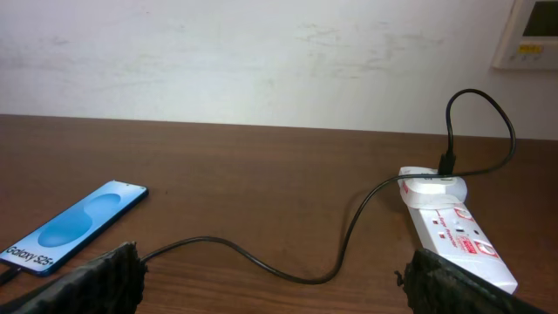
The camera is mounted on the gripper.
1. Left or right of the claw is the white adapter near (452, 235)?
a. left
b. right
b. right
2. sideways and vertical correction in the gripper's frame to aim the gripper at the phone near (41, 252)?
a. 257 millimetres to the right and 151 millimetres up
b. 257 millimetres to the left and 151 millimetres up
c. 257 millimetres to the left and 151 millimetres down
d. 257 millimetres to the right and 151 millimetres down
c. 257 millimetres to the left and 151 millimetres down
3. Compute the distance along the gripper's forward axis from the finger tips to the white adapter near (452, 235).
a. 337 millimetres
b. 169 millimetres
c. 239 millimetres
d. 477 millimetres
b. 169 millimetres
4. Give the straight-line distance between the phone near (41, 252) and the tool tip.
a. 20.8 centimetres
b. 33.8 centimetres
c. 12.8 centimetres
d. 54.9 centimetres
b. 33.8 centimetres
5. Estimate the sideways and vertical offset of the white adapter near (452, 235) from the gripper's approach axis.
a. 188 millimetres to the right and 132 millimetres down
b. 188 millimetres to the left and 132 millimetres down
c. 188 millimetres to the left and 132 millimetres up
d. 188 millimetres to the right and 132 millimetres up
a. 188 millimetres to the right and 132 millimetres down
